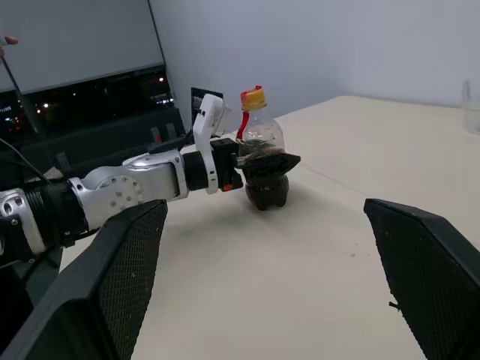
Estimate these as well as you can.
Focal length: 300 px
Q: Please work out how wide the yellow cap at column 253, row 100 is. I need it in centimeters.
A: 3.0 cm
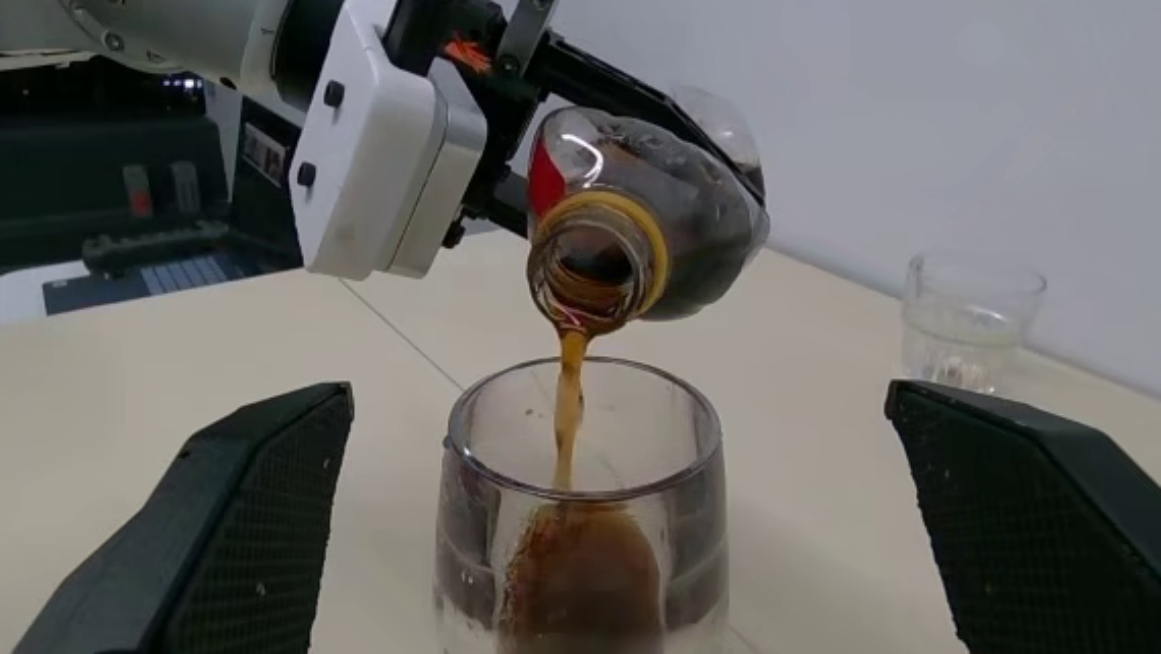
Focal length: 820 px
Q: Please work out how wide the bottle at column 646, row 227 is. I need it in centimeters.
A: 4.1 cm
